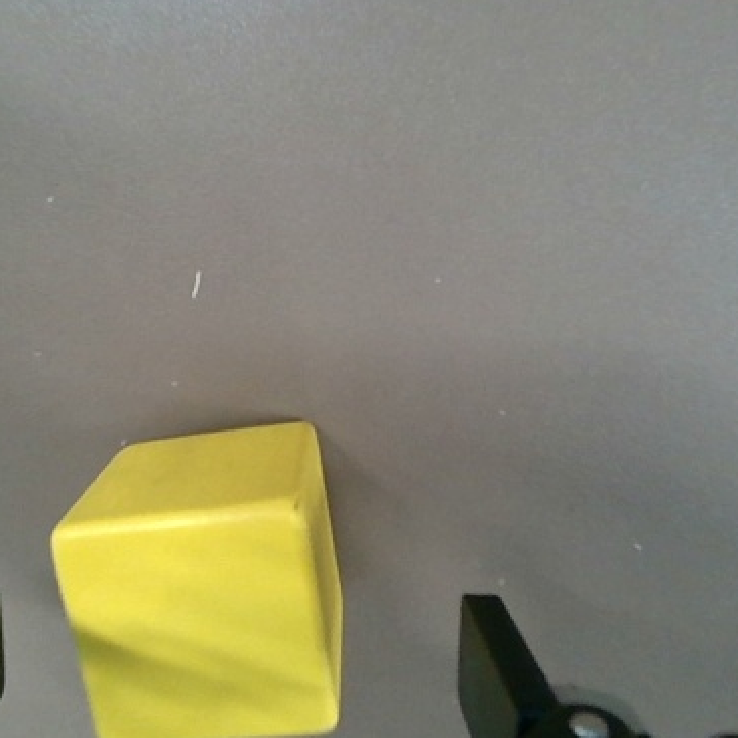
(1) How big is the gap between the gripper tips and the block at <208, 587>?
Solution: 0.024 metres.
